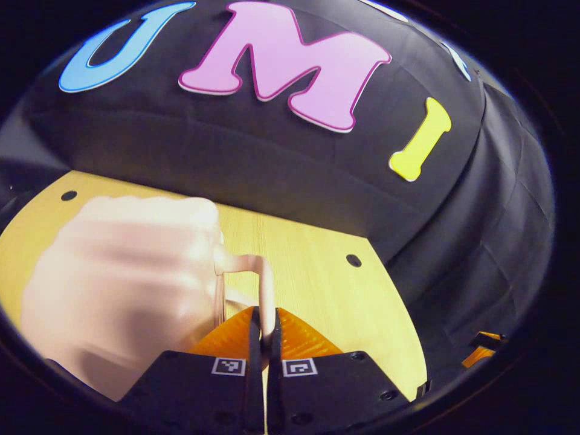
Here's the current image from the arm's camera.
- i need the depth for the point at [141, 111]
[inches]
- ~10 inches
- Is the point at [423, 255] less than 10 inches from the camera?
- no
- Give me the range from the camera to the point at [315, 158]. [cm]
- ~43 centimeters
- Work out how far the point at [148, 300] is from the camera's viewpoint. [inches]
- ~5 inches
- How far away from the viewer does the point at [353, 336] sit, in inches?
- ~14 inches
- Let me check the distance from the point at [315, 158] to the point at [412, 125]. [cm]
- ~30 centimeters
